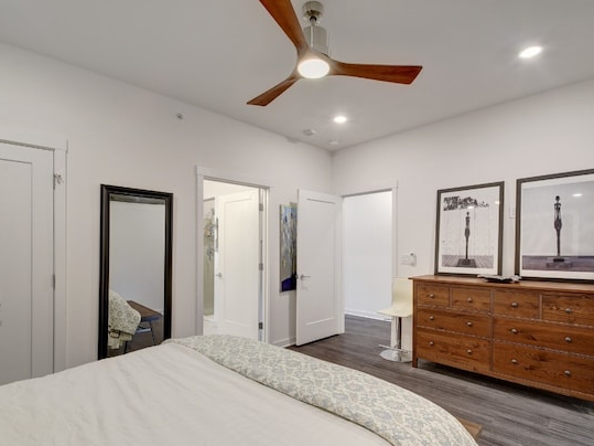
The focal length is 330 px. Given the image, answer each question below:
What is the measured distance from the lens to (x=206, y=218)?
5557 millimetres

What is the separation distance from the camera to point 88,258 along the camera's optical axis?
9.24 ft

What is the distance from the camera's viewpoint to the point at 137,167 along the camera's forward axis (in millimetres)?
3113

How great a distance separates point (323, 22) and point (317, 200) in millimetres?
2624

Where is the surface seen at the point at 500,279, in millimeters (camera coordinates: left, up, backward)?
(-1904, -529, -2980)

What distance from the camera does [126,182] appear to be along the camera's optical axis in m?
3.03

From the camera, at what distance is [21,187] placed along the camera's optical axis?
8.34ft

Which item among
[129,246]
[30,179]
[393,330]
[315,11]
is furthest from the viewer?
[393,330]

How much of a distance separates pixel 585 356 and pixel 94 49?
4437 mm

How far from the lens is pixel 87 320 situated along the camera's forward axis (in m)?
2.80

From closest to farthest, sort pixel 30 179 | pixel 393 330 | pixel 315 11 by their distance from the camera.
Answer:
pixel 315 11
pixel 30 179
pixel 393 330

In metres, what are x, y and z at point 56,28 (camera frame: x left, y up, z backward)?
(1.63, 1.32, -2.33)

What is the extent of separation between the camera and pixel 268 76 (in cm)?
292

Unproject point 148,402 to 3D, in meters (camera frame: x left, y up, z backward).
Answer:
(0.62, -0.75, -1.40)

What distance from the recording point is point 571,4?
1.97 m

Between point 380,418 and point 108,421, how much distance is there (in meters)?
1.02

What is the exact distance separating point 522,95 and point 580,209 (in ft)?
4.01

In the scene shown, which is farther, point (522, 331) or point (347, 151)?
point (347, 151)

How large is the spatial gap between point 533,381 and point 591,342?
553mm

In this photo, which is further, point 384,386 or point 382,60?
point 382,60

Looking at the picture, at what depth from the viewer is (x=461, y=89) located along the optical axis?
3071 mm

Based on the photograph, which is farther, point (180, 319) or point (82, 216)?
point (180, 319)

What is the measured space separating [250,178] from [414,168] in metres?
2.04
